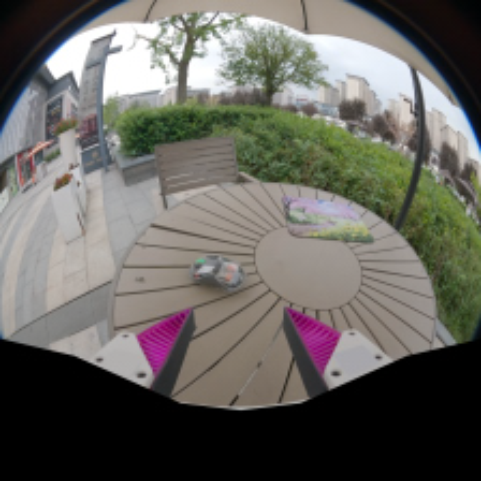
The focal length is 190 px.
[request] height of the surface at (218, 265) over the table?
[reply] 3 cm
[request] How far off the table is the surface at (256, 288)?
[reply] 0 cm
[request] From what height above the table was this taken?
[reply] 27 cm
